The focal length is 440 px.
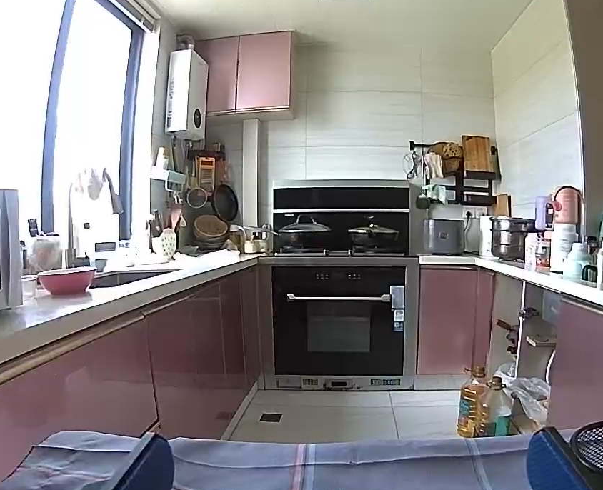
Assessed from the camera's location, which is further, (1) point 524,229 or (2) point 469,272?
(2) point 469,272

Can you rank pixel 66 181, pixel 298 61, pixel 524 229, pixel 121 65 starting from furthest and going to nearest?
pixel 298 61 → pixel 121 65 → pixel 524 229 → pixel 66 181

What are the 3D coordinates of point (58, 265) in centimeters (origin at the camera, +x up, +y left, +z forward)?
(-4.2, 86.3, 139.4)

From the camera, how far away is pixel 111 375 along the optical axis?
90.9 centimetres

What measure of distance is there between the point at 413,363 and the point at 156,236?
163.7 cm

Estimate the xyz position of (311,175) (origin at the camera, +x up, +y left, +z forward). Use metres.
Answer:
(0.482, -0.061, 3.023)

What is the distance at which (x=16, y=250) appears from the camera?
0.821 metres

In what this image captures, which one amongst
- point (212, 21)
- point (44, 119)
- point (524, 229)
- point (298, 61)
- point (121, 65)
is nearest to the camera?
point (44, 119)

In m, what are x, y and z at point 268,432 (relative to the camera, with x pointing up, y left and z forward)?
(-0.885, 0.169, 1.963)

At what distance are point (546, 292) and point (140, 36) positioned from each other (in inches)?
99.80

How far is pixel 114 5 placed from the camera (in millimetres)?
1930

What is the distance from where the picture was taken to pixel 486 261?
2118 millimetres

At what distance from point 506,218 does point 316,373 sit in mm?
1380

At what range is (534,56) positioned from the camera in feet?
6.837

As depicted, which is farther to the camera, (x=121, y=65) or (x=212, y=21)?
(x=212, y=21)

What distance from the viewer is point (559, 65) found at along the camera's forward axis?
1788 mm

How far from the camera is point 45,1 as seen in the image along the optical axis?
143.5cm

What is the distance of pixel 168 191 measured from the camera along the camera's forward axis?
8.203 ft

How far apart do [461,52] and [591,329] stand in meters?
2.479

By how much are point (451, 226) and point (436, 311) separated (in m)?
0.519

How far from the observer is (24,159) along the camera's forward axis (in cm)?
147.0

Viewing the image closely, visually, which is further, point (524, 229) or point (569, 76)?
point (524, 229)

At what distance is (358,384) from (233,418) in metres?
0.839
